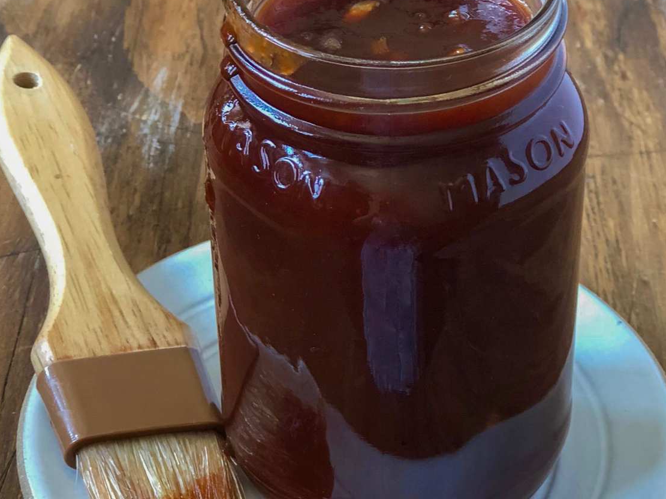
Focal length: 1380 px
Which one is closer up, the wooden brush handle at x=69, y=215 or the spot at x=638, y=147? The wooden brush handle at x=69, y=215 is closest.
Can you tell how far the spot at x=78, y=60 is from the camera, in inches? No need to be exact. It's about 19 inches away.
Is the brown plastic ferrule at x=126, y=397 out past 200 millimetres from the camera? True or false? True
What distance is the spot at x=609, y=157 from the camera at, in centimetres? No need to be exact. The depth is 44 centimetres.
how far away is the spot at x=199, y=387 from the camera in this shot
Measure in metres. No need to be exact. Depth: 0.35 metres.
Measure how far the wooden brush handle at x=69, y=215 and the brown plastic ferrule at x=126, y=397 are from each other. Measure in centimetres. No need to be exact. I'd say 6 centimetres.
